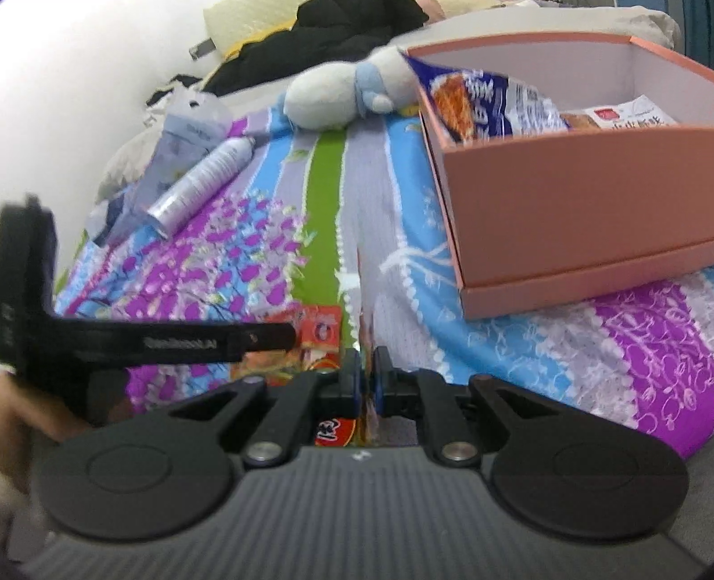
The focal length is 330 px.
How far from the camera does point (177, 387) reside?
0.763ft

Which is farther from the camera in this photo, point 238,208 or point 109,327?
point 238,208

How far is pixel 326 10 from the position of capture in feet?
2.232

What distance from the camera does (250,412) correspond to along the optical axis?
0.243ft

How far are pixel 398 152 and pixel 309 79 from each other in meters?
0.193

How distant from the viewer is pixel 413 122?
0.410 metres

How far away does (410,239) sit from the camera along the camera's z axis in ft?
0.847

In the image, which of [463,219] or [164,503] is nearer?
[164,503]

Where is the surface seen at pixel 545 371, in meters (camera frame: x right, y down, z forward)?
(0.105, 0.047, 0.160)

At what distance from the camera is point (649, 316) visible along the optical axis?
5.94 inches

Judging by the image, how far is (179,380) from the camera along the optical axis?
0.237 meters

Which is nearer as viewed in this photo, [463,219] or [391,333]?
[463,219]

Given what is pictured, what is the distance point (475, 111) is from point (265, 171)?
0.338 meters

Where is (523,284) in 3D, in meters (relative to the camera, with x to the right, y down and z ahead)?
(0.095, -0.003, 0.174)

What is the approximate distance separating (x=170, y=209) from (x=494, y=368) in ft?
1.473

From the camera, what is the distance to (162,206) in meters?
0.410

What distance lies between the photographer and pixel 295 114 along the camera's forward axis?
448 mm

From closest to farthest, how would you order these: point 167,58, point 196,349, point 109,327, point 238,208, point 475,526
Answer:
point 475,526
point 109,327
point 196,349
point 238,208
point 167,58

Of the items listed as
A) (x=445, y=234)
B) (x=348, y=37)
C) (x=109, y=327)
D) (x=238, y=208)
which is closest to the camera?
(x=109, y=327)

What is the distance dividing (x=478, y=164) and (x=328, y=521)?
13.3cm

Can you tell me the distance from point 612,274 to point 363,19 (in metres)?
0.911

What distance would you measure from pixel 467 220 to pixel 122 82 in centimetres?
202.2

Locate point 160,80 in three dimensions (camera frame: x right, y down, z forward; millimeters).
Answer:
(-1269, -1317, 1544)
